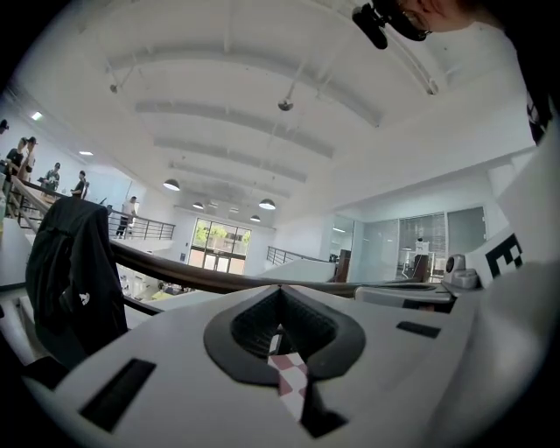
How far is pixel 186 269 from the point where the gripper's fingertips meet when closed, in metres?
0.469

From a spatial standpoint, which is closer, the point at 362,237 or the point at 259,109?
the point at 259,109

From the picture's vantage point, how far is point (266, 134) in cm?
291.8

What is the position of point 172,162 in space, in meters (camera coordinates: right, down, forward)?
(-4.013, -2.281, 3.920)

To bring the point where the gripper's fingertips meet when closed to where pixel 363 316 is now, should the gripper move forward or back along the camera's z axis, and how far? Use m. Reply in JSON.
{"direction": "back", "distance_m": 0.058}

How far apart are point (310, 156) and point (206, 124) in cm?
292.2

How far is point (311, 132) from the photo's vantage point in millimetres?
2670

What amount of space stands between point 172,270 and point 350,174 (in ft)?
10.355

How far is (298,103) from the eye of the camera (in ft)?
6.506

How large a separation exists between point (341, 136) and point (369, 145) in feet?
2.361

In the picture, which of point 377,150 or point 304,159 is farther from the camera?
point 304,159

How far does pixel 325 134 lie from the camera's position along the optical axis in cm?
260.6

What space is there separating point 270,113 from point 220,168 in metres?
2.847

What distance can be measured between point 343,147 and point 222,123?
3049mm

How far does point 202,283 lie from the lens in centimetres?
41.2

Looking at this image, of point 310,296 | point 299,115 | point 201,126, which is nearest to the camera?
point 310,296

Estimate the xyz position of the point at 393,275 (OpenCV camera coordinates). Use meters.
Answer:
(3.159, 1.461, 2.837)

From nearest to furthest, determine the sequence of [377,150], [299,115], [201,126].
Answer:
[377,150] < [299,115] < [201,126]

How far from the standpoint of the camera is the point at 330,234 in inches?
139.30

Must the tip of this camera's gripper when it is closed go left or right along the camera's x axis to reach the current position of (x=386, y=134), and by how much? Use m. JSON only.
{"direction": "right", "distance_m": 1.878}

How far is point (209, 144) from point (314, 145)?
3.114 meters

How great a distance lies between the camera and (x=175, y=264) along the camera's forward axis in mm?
399

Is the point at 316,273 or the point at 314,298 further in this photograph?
the point at 316,273

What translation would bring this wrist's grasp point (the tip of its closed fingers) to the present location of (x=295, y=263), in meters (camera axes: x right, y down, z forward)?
(0.247, 0.604, 1.924)

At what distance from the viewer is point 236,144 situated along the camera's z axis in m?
3.409

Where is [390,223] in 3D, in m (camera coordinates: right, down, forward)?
(3.288, 0.028, 3.215)

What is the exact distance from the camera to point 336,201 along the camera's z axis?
2950 mm
